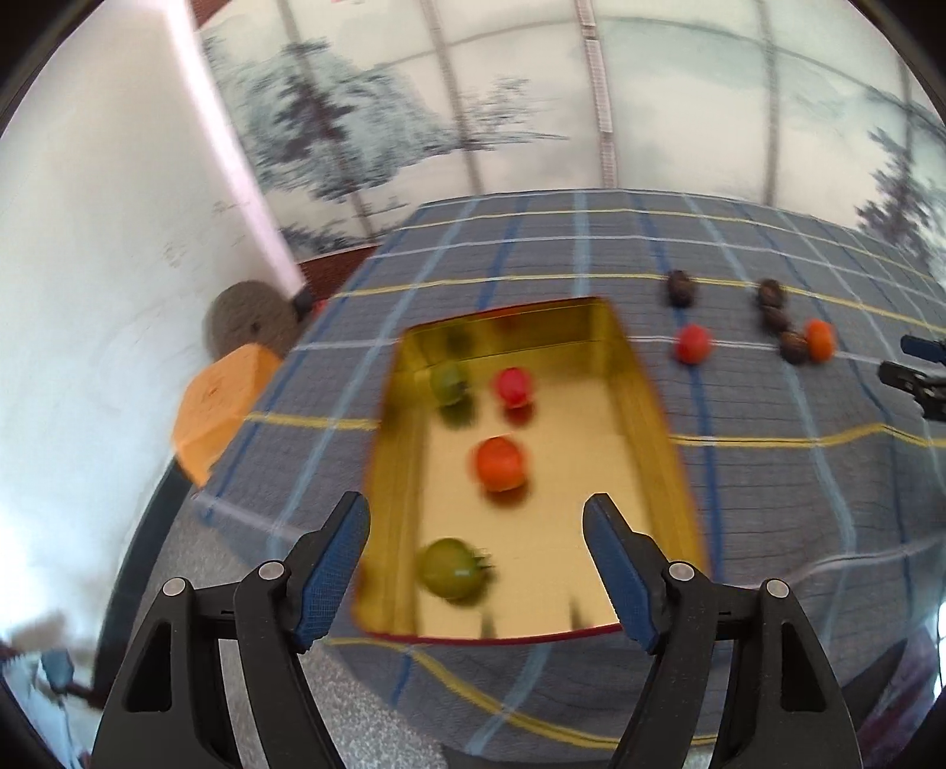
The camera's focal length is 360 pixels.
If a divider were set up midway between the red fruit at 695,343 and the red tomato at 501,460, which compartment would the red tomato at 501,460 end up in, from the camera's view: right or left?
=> Left
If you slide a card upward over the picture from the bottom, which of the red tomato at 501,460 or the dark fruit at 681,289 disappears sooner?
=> The red tomato
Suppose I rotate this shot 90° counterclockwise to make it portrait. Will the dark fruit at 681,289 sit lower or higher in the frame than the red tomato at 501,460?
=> Higher
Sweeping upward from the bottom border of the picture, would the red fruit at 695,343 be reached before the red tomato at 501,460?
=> No
